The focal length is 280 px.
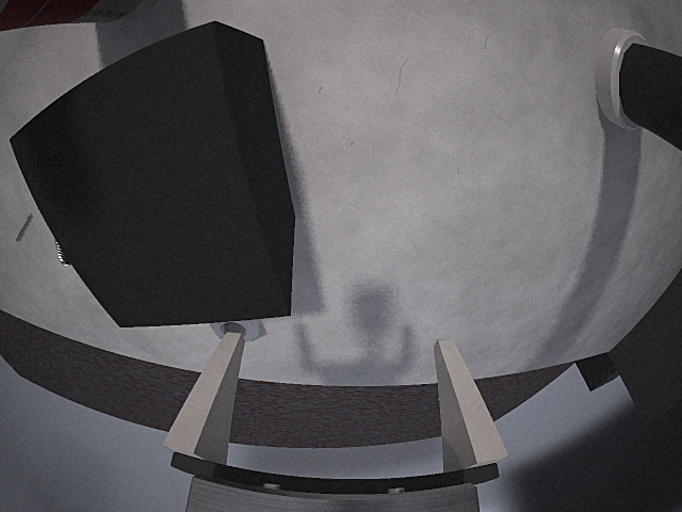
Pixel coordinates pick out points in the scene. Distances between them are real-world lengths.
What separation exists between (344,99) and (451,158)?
80mm

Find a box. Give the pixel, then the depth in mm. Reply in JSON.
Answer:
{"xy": [169, 182], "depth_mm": 77}

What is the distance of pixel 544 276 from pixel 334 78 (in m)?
0.29

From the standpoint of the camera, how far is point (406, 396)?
94.98 inches

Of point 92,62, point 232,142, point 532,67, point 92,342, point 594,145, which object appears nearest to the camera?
point 232,142

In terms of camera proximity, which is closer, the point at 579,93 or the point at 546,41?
the point at 546,41

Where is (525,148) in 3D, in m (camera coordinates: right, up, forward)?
(0.136, 0.079, 0.166)

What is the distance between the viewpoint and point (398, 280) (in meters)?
0.24

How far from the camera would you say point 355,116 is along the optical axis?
14.9 centimetres

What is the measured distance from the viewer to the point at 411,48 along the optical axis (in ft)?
0.41

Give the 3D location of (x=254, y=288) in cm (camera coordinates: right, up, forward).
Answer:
(-3.5, -1.3, 10.9)

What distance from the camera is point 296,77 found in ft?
0.43

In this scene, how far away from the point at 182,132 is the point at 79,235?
71 mm

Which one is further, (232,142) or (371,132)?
(371,132)

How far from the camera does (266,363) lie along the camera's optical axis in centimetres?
30.6

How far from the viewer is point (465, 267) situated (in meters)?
0.24

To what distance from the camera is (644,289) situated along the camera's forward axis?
1.189ft

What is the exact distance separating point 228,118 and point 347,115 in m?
0.10
